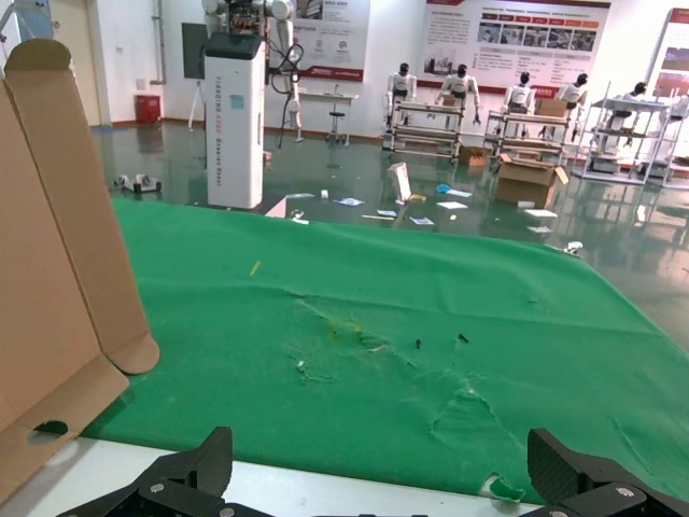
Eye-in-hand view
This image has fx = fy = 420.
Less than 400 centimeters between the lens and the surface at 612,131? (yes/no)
no
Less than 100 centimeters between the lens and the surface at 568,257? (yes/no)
yes
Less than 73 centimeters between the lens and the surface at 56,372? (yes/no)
yes
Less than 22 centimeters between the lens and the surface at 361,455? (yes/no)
no
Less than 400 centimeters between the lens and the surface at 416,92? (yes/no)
no
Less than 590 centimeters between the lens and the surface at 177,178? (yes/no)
yes
